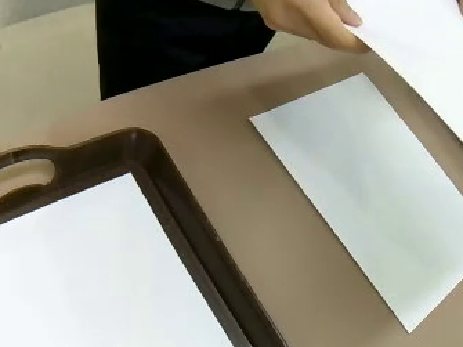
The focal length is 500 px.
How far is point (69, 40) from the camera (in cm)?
157.4
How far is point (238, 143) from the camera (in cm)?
53.2
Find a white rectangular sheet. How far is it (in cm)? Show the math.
Pixel: (386, 198)
Opposite edges: (309, 95), (452, 286)
Size in the image = sqrt((452 - 309)**2 + (286 - 95)**2) = 239 px
Real size ~ 29.1 cm
Distance from the camera = focal length * real size / size in the image = 500 * 29.1 / 239 = 60.9 cm
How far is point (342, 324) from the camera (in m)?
0.490
